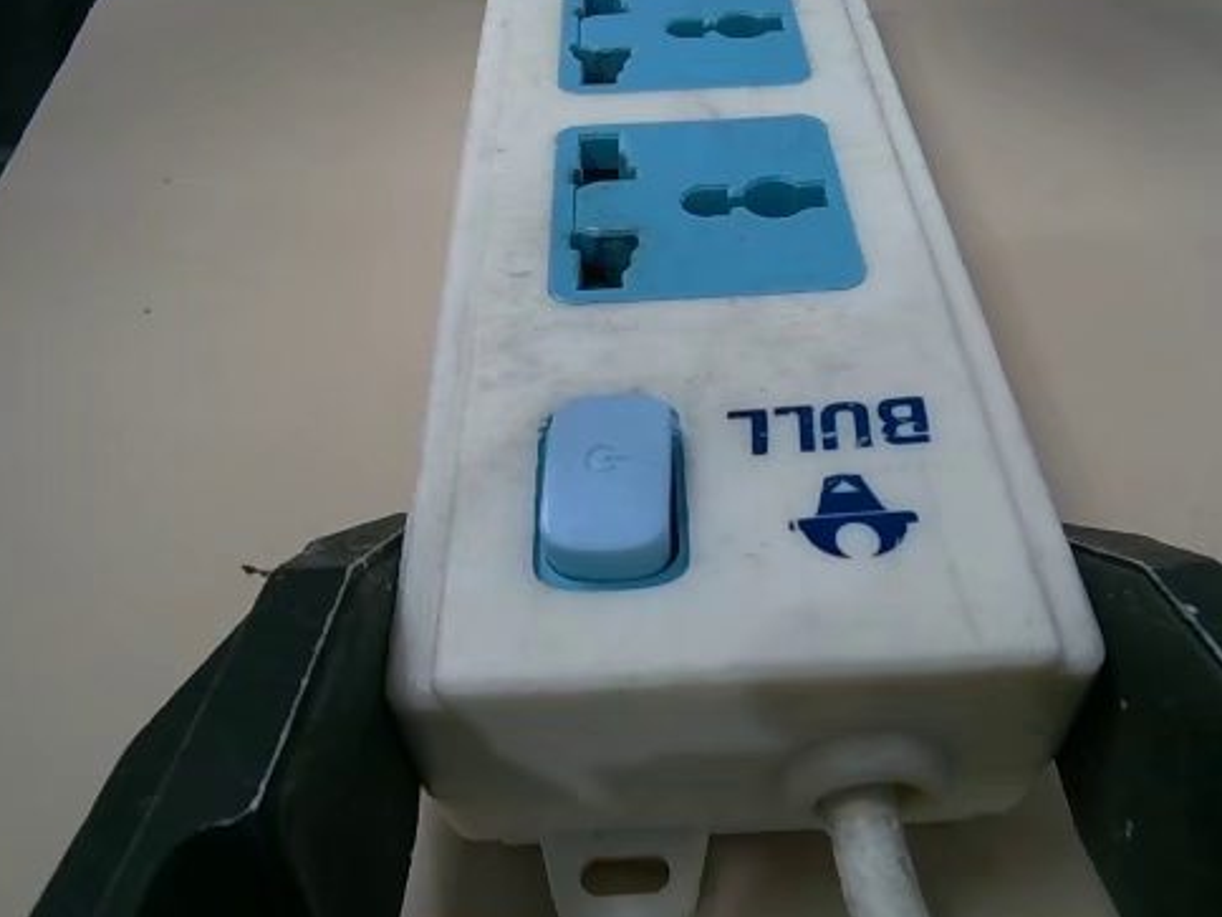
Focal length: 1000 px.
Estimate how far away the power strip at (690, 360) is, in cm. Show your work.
Physical size: about 5.5 cm
Edge pixels: (422, 459), (960, 262)
Apparent size = sqrt((960 - 422)^2 + (459 - 262)^2) = 573 px
Distance = focal length * physical size / apparent size = 1000 * 5.5 / 573 = 9.6 cm
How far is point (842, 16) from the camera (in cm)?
13.2
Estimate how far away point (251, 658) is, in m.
0.067
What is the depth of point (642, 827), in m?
0.085
